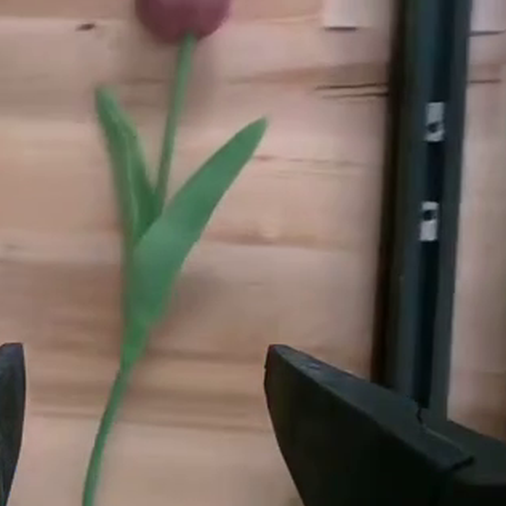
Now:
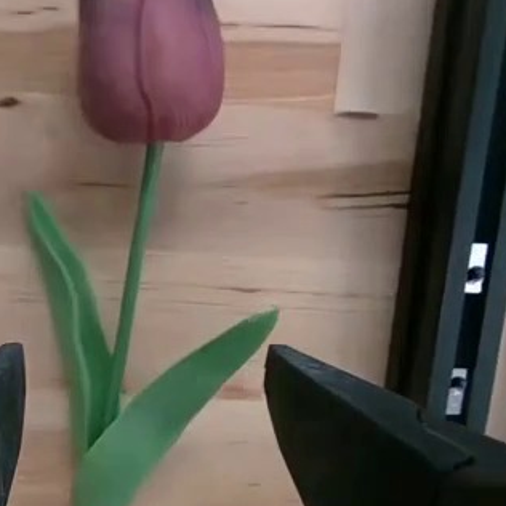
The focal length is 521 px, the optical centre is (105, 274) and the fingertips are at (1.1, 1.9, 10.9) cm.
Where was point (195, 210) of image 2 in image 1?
[222, 100]
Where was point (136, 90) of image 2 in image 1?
out of view
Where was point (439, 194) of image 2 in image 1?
[403, 87]
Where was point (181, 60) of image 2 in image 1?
out of view
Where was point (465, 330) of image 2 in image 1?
[430, 174]
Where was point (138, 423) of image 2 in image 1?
[170, 226]
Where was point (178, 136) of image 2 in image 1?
[202, 28]
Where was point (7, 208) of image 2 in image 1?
[84, 98]
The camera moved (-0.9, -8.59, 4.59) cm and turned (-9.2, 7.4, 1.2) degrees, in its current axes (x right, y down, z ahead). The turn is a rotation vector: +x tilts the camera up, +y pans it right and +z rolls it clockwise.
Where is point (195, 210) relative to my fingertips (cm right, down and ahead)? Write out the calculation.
Same point in image 1: (222, 100)
Lens distortion: small
With the camera's turn undone = (222, 100) rotated by (9.2, -7.4, -1.2) degrees = (154, 4)
Shift in y = 4 − 210 = -206 px
Pixels from centre = 4 − 274 = -270 px
Depth = (focal length × move down − pixels from centre × move ahead) / shift = (521 × (-8.59) − (-270) × 4.59) / (-206) = (-4475.39 − (-1239.3)) / (-206) = -3236.09 / (-206) = 15.7 cm
Right of the camera = (x − centre x) × depth / focal length = (195 − 105) × 15.7 / 521 = 2.7 cm
Down from the camera = (y − centre y) × depth / focal length = (210 − 274) × 15.7 / 521 = -1.9 cm
Offset = (right, down, depth) − fingertips = (2.7, -1.9, 15.7) − (1.1, 1.9, 10.9) = (1.6, -3.8, 4.8) cm
Between the fingers? no
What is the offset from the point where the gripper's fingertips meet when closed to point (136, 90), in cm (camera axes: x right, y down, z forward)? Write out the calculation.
Same point in image 1: out of view, so can't triangulate
Depth by eye ≈ 11.6 cm
Right of the camera = (x − centre x) × depth / focal length = (136 − 105) × 11.6 / 521 = 0.7 cm
Down from the camera = (y − centre y) × depth / focal length = (90 − 274) × 11.6 / 521 = -4.1 cm
Offset = (right, down, depth) − fingertips = (0.7, -4.1, 11.6) − (1.1, 1.9, 10.9) = (-0.4, -6.0, 0.7) cm
Between the fingers? no
